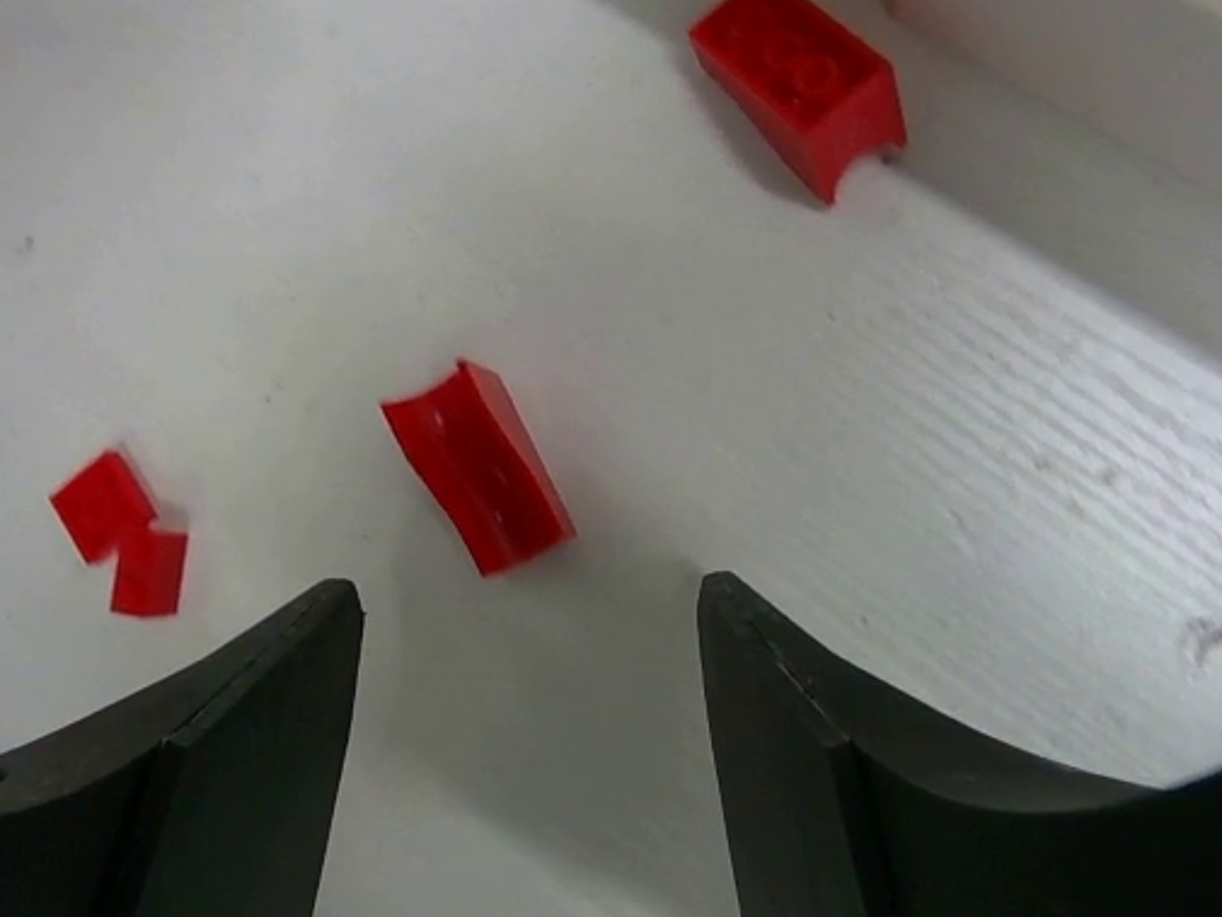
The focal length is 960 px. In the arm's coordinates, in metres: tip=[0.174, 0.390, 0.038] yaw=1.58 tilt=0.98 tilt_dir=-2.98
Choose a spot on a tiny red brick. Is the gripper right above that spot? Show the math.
Tiny red brick: pixel (102, 504)
Going straight down, the gripper lands at: (549, 594)
Offset right in the picture ≈ -0.085 m
Offset up in the picture ≈ 0.018 m
Picture right, in the arm's axes = (cos(yaw), sin(yaw)) = (cos(1.58), sin(1.58)) = (-0.009, 1.000)
Picture up, in the arm's axes = (-sin(yaw), cos(yaw)) = (-1.000, -0.009)
Move = offset right × picture right + offset up × picture up = -0.085 × (-0.009, 1.000) + 0.018 × (-1.000, -0.009) = (-0.017, -0.085) m
Goal = tip + move = (0.174, 0.390) + (-0.017, -0.085) = (0.157, 0.305) m
Length of the move = √((-0.017)² + (-0.085)²) = 0.087 m
Lined up (within 0.02 m)? 0.087 ≥ 0.02, so no
